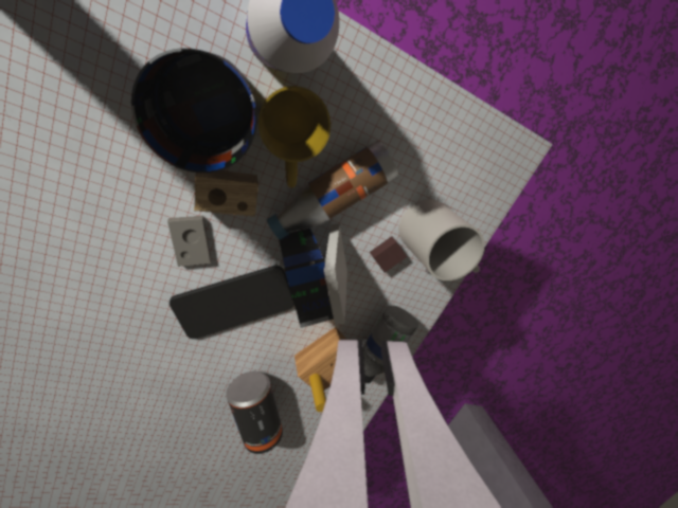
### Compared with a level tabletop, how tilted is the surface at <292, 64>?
approx. 64 degrees

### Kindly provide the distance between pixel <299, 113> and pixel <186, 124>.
approx. 12.2 centimetres

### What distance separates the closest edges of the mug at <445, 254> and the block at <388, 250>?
approx. 0.8 centimetres

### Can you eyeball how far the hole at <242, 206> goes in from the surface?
approx. 1.3 centimetres

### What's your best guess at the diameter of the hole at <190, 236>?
approx. 2.0 centimetres

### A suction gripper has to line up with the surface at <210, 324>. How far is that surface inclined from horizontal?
approx. 0 degrees

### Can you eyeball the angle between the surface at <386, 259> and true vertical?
approx. 90 degrees

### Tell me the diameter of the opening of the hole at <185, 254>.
approx. 1.1 centimetres

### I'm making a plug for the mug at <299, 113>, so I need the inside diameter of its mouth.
approx. 6.8 centimetres

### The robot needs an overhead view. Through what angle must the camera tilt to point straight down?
approx. 31 degrees

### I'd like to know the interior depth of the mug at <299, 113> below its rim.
approx. 5.8 centimetres

